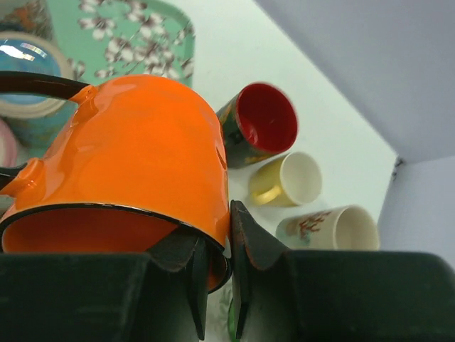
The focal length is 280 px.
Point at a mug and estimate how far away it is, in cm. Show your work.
Location: (286, 182)
Endpoints: (250, 179), (321, 179)
Size in the image = 321 - 250 = 71 px
True size ≈ 11.1 cm
Depth = focal length × true size / size in the image = 280 × 11.1 / 71 = 43.8 cm
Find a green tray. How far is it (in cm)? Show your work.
Location: (109, 38)
Endpoints: (57, 41), (193, 43)
Size in the image = √((193 - 57)² + (43 - 41)²) = 136 px
True size ≈ 19.9 cm
Depth = focal length × true size / size in the image = 280 × 19.9 / 136 = 41.0 cm
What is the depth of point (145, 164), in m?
0.095
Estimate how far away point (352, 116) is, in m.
0.652
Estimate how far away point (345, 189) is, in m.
0.589
